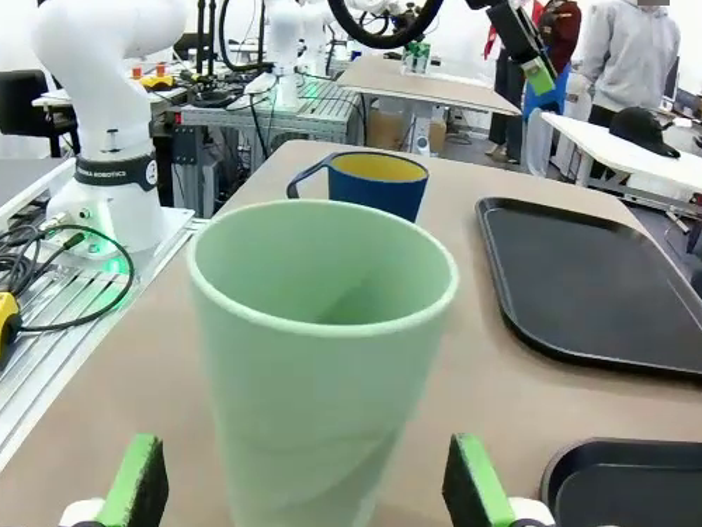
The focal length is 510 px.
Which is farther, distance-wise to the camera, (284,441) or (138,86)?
(138,86)

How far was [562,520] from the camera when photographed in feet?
0.820

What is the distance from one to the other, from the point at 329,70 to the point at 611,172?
1.910 metres

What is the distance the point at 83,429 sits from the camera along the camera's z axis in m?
0.277

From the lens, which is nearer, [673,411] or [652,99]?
[673,411]

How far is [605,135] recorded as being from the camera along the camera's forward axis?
143.8 centimetres

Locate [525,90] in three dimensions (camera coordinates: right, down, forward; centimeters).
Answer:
(129.3, -127.9, 345.7)

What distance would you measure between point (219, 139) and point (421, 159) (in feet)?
3.976

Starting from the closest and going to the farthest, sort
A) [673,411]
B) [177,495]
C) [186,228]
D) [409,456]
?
[177,495]
[409,456]
[673,411]
[186,228]

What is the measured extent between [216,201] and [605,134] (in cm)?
145.3

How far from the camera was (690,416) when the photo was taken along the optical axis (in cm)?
34.0

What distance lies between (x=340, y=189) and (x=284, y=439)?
256 mm

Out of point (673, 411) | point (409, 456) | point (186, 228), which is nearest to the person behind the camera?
point (409, 456)

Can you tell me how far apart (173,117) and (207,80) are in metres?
0.214

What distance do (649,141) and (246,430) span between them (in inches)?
62.48

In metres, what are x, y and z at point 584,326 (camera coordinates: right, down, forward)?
(0.217, 0.055, 0.434)

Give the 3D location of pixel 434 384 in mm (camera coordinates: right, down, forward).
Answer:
(60, 86, 353)

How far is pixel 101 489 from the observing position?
24.2cm

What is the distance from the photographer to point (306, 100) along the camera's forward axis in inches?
75.31

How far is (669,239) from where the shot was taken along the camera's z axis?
3184mm

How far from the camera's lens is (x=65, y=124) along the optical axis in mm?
1768

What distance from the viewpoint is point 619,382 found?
0.372 metres

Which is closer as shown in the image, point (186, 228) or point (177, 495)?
point (177, 495)
